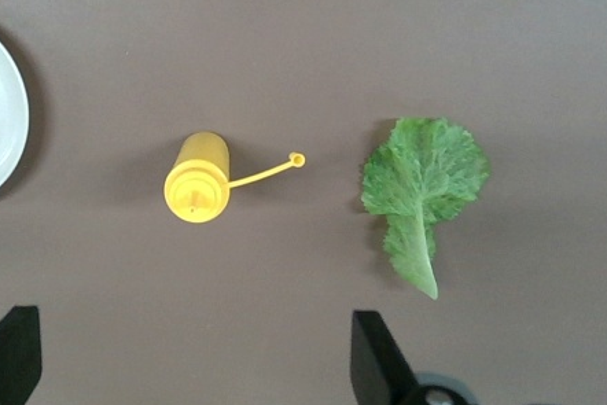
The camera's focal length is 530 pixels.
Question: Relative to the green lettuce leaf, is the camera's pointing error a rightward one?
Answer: no

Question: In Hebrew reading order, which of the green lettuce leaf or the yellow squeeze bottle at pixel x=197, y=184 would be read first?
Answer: the green lettuce leaf

